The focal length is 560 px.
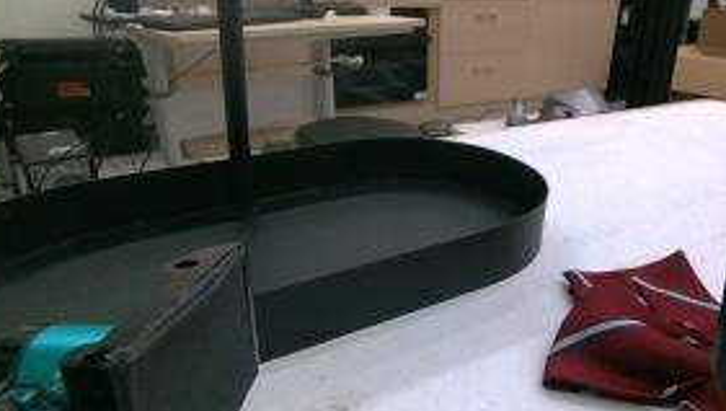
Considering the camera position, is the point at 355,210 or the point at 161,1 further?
the point at 161,1

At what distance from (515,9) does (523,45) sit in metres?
0.206

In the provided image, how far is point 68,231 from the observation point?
30.8 centimetres

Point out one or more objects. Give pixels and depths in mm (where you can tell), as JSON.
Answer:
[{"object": "bow tie", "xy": [644, 329]}, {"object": "tray", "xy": [399, 239], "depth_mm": 308}]

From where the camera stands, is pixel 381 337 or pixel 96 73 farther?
pixel 96 73

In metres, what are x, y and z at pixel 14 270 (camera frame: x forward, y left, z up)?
(0.284, 0.164, -0.031)

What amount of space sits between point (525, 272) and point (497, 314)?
1.67 inches

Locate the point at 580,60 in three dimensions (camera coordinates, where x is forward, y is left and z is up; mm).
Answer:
(3400, -1344, 897)

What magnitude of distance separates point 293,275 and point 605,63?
3.728 meters

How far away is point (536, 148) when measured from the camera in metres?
0.468

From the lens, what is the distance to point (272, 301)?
207 mm

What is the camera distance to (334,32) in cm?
154.3

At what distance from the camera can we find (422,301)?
0.798 feet

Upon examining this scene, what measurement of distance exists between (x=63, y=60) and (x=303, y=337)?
269.2cm

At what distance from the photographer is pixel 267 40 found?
1.467 m

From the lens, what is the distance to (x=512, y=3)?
120.60 inches

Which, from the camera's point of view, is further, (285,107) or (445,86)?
(445,86)

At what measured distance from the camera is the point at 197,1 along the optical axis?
7.875ft
